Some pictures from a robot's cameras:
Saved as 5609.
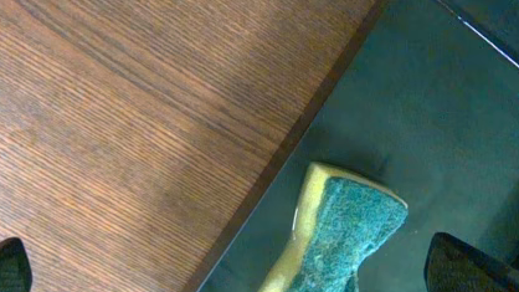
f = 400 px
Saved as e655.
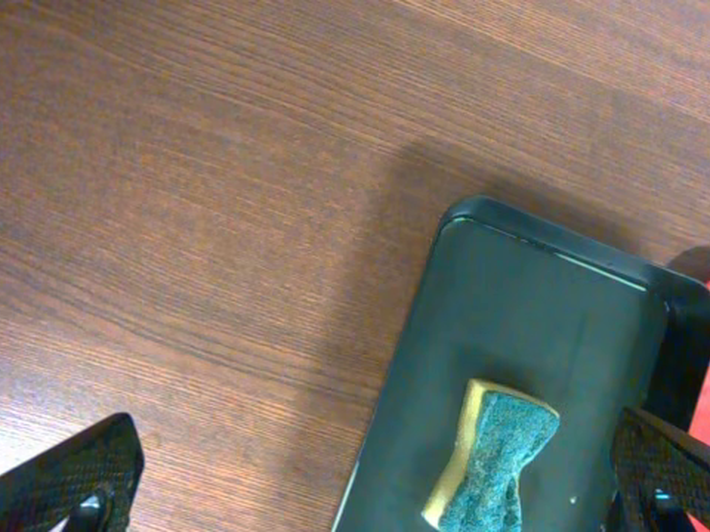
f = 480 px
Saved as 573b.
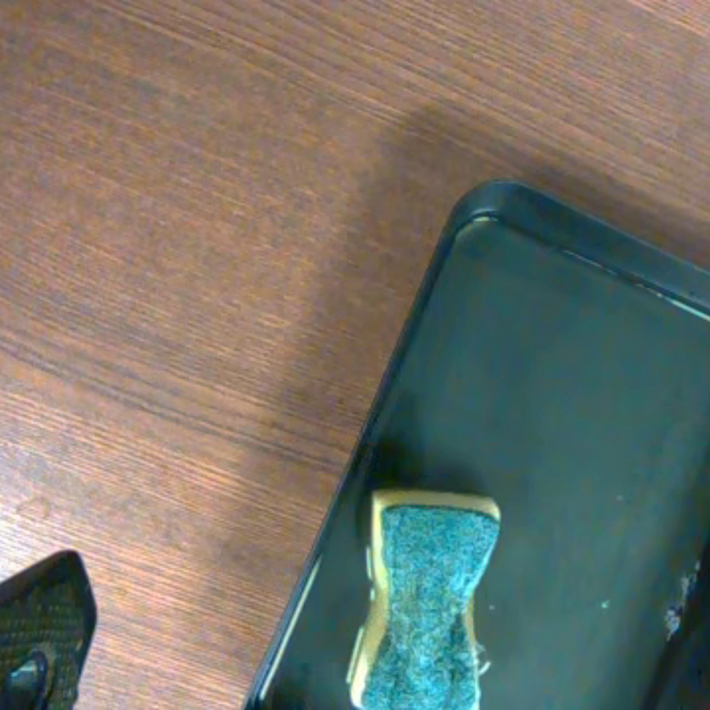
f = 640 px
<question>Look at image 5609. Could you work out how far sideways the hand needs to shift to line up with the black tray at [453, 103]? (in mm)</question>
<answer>141 millimeters right</answer>
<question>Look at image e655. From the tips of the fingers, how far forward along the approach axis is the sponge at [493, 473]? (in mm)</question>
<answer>Approximately 133 millimeters</answer>
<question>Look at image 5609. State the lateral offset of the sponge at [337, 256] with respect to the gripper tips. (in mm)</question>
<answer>58 millimeters right</answer>
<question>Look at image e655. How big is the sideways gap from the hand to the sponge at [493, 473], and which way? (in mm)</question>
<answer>68 millimeters right</answer>
